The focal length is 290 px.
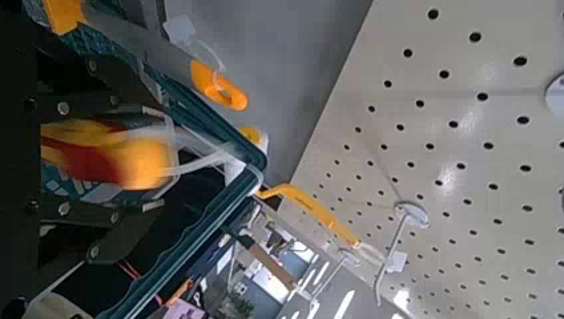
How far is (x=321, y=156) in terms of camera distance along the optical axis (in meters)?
0.334

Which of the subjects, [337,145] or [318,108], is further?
[318,108]

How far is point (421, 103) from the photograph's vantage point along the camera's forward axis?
222 mm

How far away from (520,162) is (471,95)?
6.3 cm

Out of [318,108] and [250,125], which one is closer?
[318,108]

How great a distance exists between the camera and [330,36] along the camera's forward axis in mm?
263

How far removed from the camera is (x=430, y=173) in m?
0.259

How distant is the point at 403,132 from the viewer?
24.7cm

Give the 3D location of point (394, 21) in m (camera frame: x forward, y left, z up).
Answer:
(0.196, -0.075, 0.097)

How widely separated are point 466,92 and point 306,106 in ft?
0.565

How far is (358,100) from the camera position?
25.4 centimetres

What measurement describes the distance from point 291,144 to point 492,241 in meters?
0.248

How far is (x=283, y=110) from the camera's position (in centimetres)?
36.5

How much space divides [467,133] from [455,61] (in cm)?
5.7

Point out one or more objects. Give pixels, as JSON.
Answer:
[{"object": "red screwdriver", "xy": [113, 157]}]

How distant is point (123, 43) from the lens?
7.48 inches

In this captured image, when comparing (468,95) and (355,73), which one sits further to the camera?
(355,73)

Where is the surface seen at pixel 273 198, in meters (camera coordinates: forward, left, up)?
(0.506, 0.018, -0.063)
